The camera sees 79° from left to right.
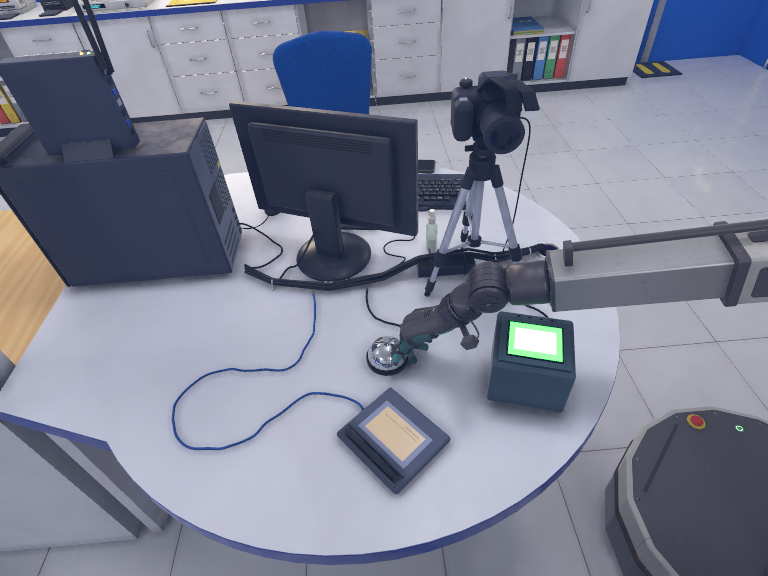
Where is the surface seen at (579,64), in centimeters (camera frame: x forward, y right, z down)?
(357.4, 148.9, -170.2)

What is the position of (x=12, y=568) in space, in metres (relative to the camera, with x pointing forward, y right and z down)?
(1.419, -1.123, 0.848)

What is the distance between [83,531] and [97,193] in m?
1.040

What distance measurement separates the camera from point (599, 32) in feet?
11.243

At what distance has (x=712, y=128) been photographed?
3.162 meters

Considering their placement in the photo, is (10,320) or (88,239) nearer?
(88,239)

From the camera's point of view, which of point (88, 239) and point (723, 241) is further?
point (88, 239)

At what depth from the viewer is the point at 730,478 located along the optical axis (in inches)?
49.09

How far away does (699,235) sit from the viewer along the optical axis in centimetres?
67.6

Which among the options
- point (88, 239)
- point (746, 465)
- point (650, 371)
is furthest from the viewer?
point (650, 371)

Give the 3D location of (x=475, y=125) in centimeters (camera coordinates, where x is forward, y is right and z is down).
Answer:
(85.8, 16.7, -29.7)

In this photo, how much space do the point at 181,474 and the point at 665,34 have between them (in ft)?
15.787

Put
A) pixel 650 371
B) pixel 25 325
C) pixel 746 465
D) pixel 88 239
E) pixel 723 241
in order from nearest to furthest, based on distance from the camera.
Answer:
1. pixel 723 241
2. pixel 88 239
3. pixel 25 325
4. pixel 746 465
5. pixel 650 371

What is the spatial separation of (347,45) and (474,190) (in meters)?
1.367

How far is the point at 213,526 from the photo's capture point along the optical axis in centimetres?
75.0

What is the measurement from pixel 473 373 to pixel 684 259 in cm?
41.8

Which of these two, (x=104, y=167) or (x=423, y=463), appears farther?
(x=104, y=167)

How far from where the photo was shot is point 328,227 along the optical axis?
3.676ft

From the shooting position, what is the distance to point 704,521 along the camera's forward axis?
1.175 metres

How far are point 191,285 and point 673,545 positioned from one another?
1343 millimetres

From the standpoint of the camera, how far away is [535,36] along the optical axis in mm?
3445

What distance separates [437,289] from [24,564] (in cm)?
151.0

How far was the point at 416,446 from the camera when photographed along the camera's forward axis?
2.670ft
